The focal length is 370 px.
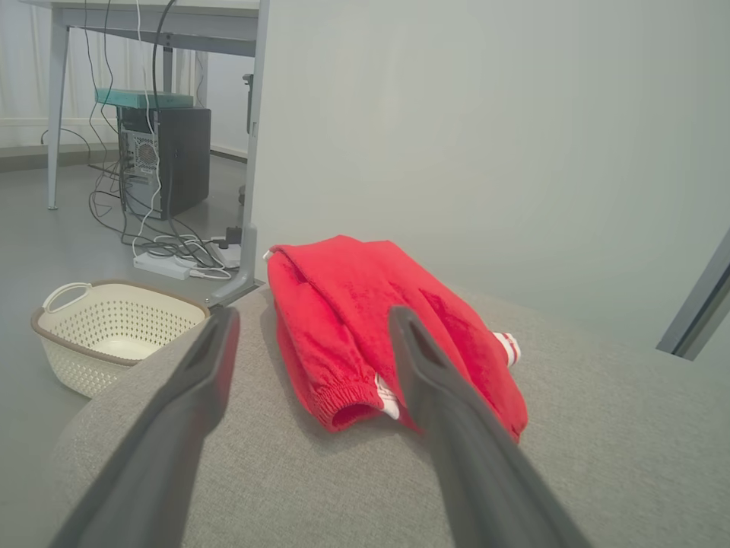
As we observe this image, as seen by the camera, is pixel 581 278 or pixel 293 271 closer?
pixel 293 271

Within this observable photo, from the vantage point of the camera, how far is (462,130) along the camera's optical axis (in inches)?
30.27

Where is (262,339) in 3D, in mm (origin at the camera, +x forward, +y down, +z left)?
(351, 63, 98)

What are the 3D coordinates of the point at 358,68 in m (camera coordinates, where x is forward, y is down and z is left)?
(0.793, -0.424, 0.014)

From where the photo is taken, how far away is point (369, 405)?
0.807ft

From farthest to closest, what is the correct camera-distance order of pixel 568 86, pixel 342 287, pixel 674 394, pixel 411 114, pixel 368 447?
pixel 411 114, pixel 568 86, pixel 674 394, pixel 342 287, pixel 368 447

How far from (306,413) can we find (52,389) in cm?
72.2

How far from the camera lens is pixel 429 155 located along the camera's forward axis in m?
0.801

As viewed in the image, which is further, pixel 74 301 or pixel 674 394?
pixel 74 301

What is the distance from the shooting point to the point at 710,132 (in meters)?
0.661

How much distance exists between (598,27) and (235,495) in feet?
2.794

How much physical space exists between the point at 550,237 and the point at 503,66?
329 mm

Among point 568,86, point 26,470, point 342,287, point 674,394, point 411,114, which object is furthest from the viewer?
point 411,114

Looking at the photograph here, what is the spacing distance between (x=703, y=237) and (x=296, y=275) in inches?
28.82

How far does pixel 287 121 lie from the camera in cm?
87.4

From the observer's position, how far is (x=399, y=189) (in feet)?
2.745

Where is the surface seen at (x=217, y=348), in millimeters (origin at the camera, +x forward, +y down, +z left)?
(85, 18, 35)

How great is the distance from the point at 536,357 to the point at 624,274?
47.3 cm

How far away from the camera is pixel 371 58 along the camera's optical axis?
78.1 cm

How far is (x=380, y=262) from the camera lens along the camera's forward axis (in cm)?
37.3

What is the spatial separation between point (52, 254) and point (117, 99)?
1.883 ft

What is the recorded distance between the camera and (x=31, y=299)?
2.976 ft

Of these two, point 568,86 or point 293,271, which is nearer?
point 293,271
